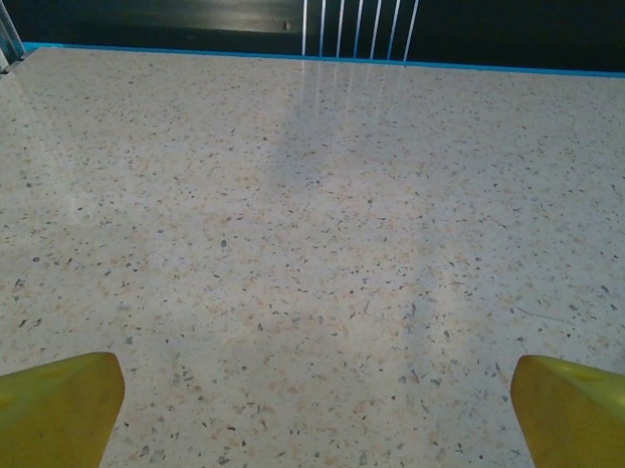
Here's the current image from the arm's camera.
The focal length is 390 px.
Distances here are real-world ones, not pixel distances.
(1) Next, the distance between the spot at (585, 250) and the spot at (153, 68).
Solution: Going straight from the spot at (585, 250) to the spot at (153, 68) covers 37.7 centimetres.
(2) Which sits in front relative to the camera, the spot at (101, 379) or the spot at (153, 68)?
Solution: Looking at the spot at (101, 379) and the spot at (153, 68), the camera sits closer to the spot at (101, 379).
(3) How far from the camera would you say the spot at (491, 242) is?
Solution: The spot at (491, 242) lies at roughly 23.3 centimetres from the camera.
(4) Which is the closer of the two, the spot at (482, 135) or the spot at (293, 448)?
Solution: Of the spot at (482, 135) and the spot at (293, 448), the one in front from the camera's view is the spot at (293, 448).
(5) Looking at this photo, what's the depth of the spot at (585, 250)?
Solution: As far as I can tell, the spot at (585, 250) is 23.2 centimetres from the camera.
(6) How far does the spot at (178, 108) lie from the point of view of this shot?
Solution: Measured from the camera, the spot at (178, 108) is 31.6 centimetres away.
